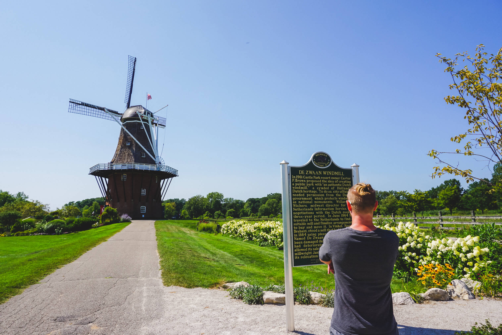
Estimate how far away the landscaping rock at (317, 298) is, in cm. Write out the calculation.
Endpoints: (310, 295), (325, 295)
Physical size ≈ 31.8 cm
Size in pixels = 325 - 310 = 15 px
Focal length ≈ 280 px
Distance = focal length · physical size / size in pixels = 280 · 31.8 / 15 = 593.6 cm
